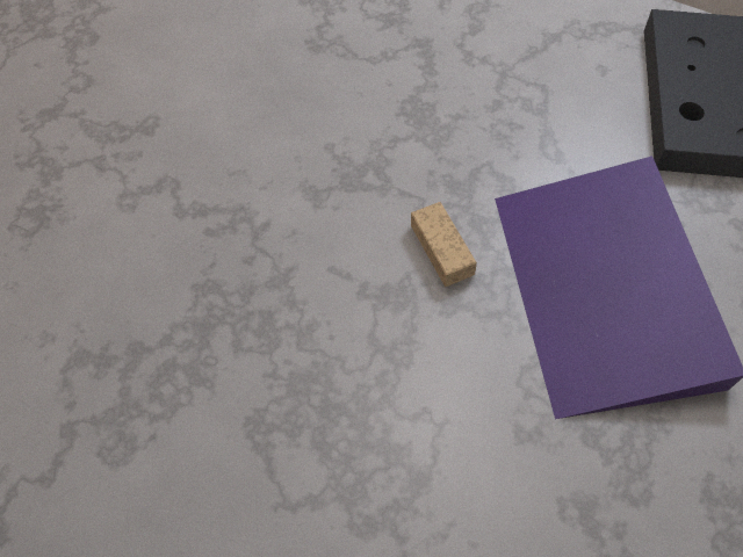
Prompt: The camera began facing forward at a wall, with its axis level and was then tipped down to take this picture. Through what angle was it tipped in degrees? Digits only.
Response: 60

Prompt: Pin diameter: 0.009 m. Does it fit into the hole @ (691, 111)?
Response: yes

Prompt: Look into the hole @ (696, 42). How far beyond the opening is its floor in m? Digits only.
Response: 0.003

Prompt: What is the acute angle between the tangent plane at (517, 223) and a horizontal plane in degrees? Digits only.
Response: 13

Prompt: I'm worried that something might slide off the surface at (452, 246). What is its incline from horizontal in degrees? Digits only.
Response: 0

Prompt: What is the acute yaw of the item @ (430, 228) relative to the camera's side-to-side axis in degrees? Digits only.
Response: 67

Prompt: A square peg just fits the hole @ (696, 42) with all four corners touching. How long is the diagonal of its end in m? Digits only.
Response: 0.014

